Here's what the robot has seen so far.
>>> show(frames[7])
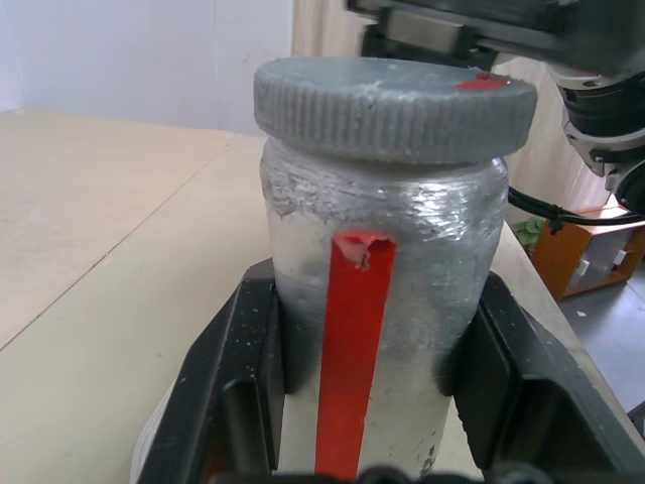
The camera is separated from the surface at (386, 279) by 6 cm.
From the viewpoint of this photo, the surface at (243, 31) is 78 cm away.
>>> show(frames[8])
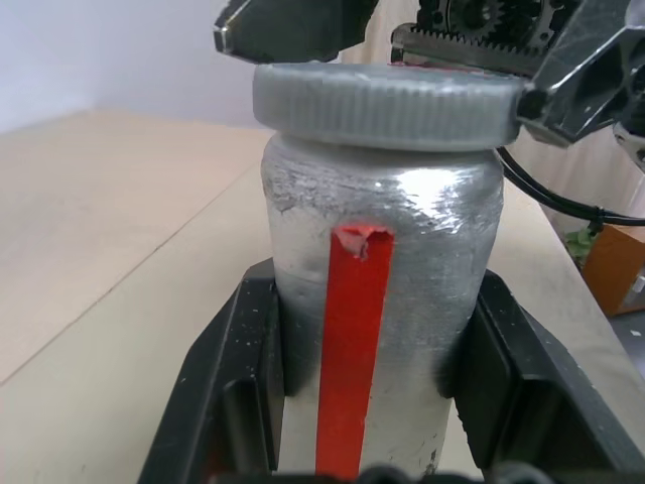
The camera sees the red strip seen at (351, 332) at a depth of 6 cm.
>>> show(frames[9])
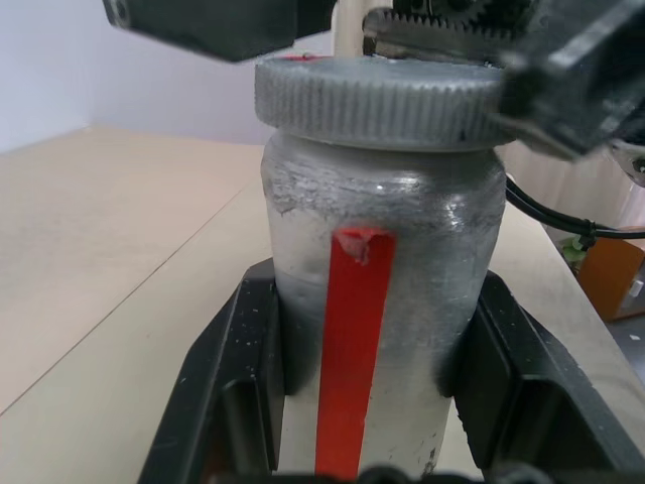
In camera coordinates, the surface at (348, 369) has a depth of 7 cm.
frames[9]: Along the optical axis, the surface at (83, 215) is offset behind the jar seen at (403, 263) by 35 cm.
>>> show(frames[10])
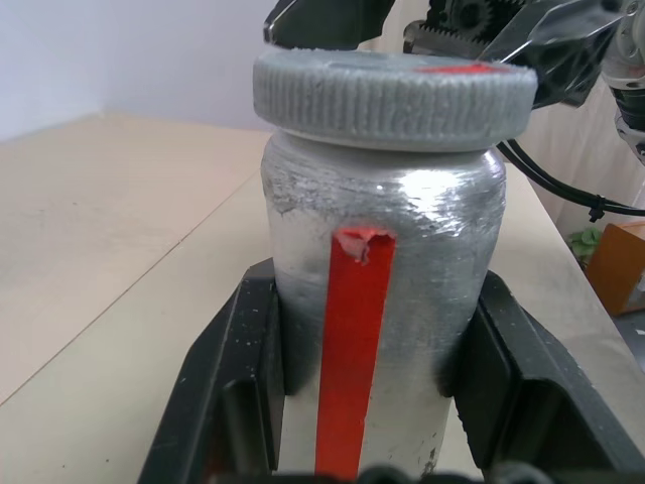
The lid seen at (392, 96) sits 5 cm from the camera.
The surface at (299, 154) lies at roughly 6 cm from the camera.
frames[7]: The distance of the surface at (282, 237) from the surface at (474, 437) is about 5 cm.
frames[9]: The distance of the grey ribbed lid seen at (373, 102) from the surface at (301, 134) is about 1 cm.
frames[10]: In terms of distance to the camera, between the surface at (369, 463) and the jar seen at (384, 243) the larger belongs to the surface at (369, 463).
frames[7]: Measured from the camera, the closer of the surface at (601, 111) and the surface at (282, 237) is the surface at (282, 237).
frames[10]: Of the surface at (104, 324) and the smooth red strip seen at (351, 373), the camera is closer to the smooth red strip seen at (351, 373).
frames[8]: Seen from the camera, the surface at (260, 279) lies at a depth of 8 cm.
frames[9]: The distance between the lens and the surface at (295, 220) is 6 cm.
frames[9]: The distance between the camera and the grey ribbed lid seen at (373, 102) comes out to 5 cm.
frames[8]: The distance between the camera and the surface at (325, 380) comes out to 7 cm.
